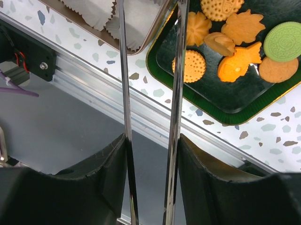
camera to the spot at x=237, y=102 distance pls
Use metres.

0.288 metres

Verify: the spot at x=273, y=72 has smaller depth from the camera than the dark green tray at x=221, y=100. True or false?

true

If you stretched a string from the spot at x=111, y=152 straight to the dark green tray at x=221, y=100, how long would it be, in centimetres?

23.8 centimetres

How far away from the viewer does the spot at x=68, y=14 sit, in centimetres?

23.0 centimetres

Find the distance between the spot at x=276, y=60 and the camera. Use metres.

0.221 metres

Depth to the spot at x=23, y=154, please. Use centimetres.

58.6 centimetres

